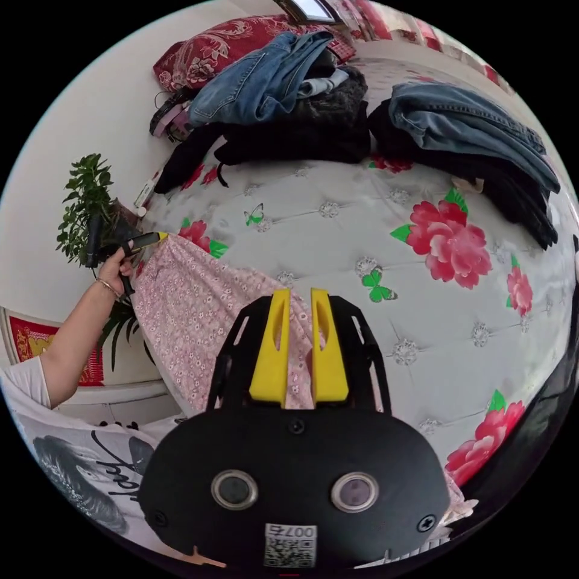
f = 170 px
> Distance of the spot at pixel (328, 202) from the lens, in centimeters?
It's 25cm away.
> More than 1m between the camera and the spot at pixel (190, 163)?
no
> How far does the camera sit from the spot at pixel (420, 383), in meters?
The spot at pixel (420, 383) sits about 0.16m away.
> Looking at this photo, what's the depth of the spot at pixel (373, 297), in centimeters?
About 20cm from the camera.
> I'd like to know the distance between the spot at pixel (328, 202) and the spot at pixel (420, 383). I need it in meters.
My estimate is 0.30m.
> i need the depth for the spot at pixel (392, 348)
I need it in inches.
7in.
